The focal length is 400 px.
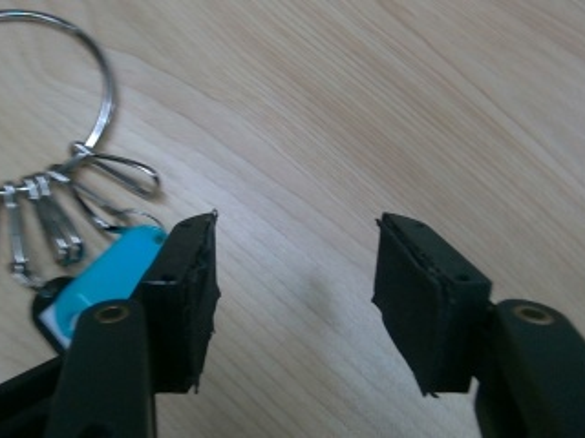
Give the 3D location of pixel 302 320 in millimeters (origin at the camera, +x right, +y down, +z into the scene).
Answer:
(3, 37, 145)

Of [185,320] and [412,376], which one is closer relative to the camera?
[185,320]

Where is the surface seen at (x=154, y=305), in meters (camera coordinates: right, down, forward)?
(-0.025, 0.016, 0.070)

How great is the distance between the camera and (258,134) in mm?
162

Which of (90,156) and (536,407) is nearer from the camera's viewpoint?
(536,407)

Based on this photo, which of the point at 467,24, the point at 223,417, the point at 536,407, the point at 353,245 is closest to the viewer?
the point at 536,407

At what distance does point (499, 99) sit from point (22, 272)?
205 millimetres

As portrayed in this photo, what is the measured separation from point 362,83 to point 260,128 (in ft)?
0.163

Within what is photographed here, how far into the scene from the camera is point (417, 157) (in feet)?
0.547

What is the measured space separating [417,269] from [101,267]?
0.104 meters

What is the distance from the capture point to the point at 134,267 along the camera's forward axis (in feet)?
0.441

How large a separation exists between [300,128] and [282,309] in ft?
0.240

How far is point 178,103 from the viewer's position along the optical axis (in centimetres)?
16.2

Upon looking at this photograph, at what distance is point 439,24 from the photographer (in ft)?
0.616

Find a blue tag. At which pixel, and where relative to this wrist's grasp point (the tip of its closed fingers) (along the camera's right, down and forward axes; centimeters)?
(105, 274), offset (-6.5, 1.3, 1.8)

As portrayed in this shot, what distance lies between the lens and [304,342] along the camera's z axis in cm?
14.3

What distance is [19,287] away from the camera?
0.445 ft

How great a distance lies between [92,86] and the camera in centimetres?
16.0
